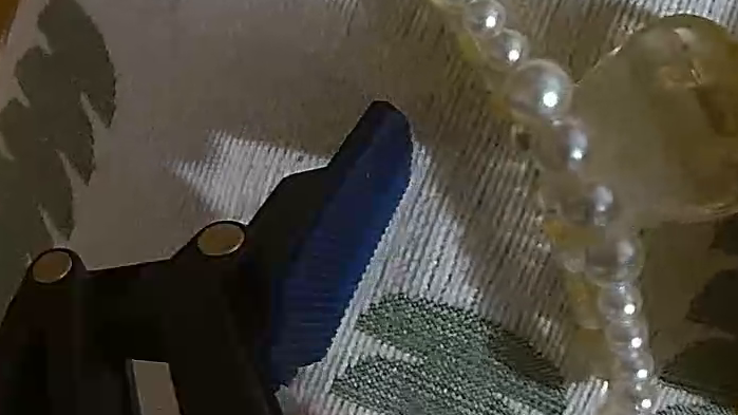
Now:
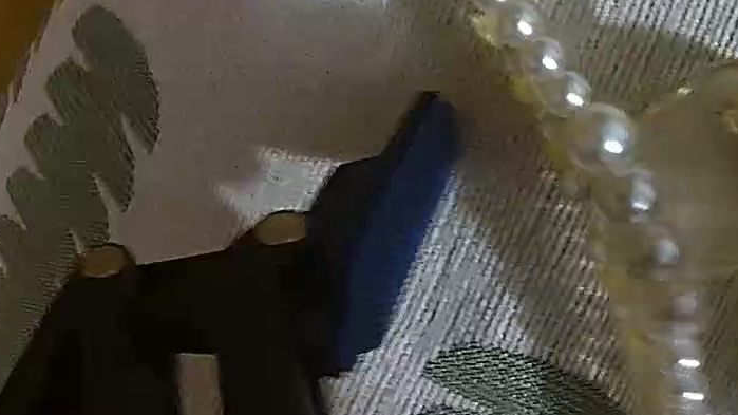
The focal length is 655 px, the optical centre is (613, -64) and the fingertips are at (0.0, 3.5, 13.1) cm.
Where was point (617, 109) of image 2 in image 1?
[551, 63]
